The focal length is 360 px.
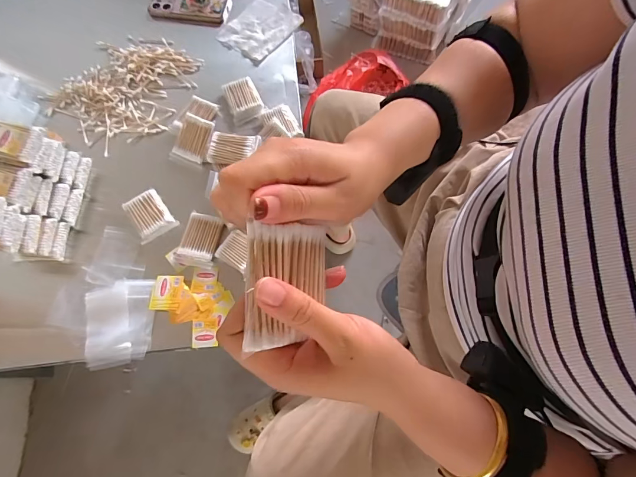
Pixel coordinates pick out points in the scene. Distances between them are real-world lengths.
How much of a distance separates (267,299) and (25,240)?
0.531 m

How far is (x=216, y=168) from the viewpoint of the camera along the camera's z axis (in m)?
0.639

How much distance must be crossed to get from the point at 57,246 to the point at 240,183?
53.3 centimetres

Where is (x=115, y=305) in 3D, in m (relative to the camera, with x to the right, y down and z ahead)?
(-0.310, 0.104, 0.567)

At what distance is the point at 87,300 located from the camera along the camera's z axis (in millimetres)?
570

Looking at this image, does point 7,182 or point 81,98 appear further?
point 81,98

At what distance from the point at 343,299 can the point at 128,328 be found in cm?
56.5

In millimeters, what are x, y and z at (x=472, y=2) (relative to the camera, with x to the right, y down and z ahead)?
(491, -744, 1168)

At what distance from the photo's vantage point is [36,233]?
22.02 inches

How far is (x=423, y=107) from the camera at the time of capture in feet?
0.937

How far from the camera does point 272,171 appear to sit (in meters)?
0.205

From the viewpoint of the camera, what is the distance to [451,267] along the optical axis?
39.3 centimetres

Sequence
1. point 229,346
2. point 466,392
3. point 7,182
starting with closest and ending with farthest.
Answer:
point 229,346 → point 466,392 → point 7,182

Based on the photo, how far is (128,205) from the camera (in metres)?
0.619

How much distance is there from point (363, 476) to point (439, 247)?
27.8cm

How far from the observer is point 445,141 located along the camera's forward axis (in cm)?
31.2

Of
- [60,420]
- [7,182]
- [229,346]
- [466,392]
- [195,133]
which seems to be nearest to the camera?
[229,346]

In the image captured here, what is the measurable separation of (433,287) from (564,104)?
0.256 m

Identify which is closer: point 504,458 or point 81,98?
point 504,458

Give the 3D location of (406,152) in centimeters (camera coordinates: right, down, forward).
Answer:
(7.0, -6.6, 28.4)

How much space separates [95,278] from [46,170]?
7.03 inches

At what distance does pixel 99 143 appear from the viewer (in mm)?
677

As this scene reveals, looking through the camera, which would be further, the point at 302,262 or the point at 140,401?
the point at 140,401
